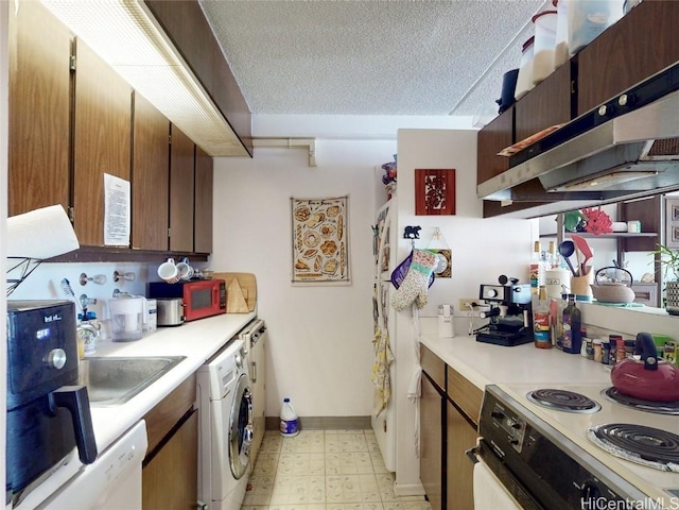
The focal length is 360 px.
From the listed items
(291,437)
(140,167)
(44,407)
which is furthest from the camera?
(291,437)

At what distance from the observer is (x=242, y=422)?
2.04 metres

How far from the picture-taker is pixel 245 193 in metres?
2.98

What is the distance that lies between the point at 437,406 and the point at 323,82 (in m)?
2.07

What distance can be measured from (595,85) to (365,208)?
190 cm

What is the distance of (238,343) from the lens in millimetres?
2102

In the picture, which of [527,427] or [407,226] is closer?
[527,427]

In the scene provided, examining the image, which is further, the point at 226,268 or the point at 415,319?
the point at 226,268

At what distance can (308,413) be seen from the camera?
9.80ft

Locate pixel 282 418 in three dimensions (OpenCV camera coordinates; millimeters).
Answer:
(-453, 1301, 2877)

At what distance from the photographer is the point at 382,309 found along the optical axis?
243 centimetres

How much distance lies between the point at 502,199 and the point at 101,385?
1988 mm

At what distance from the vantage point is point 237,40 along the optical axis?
193cm

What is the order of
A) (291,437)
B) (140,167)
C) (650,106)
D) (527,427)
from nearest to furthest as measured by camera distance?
(650,106)
(527,427)
(140,167)
(291,437)

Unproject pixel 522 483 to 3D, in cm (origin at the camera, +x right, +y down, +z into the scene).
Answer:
(51, 63, 99)

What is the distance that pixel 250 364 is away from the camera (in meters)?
2.36

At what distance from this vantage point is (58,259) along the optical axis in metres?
1.36

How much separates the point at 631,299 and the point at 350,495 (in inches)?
71.0

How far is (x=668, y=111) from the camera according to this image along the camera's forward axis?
80 centimetres

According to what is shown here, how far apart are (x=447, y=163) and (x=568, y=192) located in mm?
733

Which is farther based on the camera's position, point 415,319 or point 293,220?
point 293,220

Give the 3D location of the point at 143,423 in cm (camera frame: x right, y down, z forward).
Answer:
(-59, 51, 108)

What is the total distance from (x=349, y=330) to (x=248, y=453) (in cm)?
121
